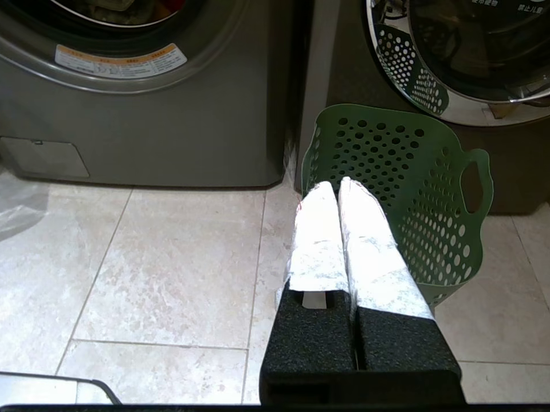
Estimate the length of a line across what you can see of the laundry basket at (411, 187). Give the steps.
Physical size ≈ 37.9 cm
Endpoints: (324, 110), (481, 249)
Size in the image = √((481 − 324)² + (249 − 110)²) = 210 px
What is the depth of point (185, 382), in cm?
66.3
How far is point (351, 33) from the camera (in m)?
0.62
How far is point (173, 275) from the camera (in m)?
0.80
